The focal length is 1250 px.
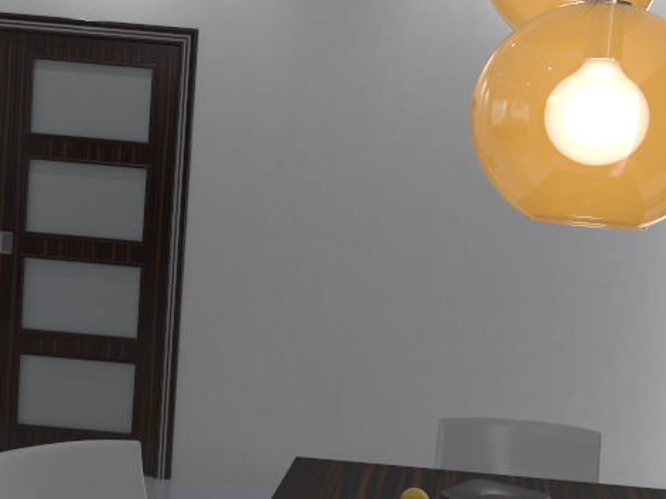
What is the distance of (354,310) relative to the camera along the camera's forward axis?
572 centimetres

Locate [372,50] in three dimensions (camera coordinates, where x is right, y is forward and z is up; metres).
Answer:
(0.18, 5.62, 0.89)

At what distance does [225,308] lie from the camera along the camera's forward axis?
19.0ft

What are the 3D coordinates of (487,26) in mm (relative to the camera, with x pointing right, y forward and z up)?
(684, 5559, 990)

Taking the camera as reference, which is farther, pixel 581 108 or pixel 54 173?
pixel 54 173

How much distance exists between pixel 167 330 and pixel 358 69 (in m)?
1.47

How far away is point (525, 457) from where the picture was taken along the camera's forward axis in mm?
3833

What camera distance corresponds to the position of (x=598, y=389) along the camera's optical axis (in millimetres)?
5621

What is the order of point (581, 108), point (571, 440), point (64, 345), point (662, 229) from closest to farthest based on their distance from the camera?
1. point (581, 108)
2. point (571, 440)
3. point (662, 229)
4. point (64, 345)

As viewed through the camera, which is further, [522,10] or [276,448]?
[276,448]

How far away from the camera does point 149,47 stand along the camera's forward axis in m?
5.76

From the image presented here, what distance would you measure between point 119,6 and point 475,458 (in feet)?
9.58

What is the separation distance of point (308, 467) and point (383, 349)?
99.6 inches

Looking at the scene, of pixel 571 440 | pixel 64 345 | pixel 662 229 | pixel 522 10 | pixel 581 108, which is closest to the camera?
pixel 581 108

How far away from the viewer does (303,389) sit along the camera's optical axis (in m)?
5.77

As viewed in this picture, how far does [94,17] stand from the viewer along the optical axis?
5.75 meters

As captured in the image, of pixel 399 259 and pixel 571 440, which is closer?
pixel 571 440

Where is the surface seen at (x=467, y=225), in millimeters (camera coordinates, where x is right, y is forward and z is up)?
(606, 5634, 108)

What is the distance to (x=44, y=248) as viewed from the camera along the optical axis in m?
5.88

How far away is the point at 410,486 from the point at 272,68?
9.79ft

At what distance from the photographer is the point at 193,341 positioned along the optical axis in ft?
19.1

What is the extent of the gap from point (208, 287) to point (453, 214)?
1164 millimetres

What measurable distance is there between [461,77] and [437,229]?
69 centimetres
